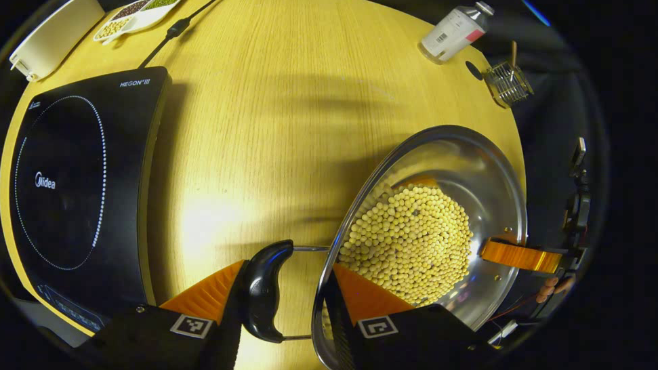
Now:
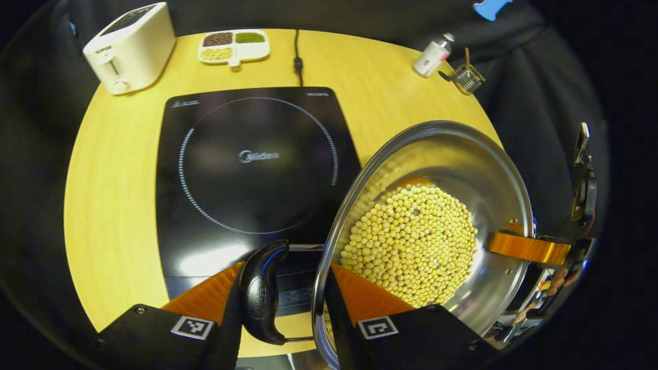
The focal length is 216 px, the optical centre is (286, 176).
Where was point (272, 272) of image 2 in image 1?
on the gripper
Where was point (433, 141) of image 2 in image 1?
moved
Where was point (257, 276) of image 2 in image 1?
on the gripper
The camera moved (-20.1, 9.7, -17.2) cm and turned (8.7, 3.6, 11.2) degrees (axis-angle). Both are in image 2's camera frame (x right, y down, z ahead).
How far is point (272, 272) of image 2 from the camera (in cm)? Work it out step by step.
Same point in image 1: it moves with the camera, so can't triangulate
Depth by eye ~ 11.6 cm
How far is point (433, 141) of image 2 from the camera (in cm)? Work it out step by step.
Same point in image 1: it moved, so can't triangulate
Depth by eye ~ 15.9 cm
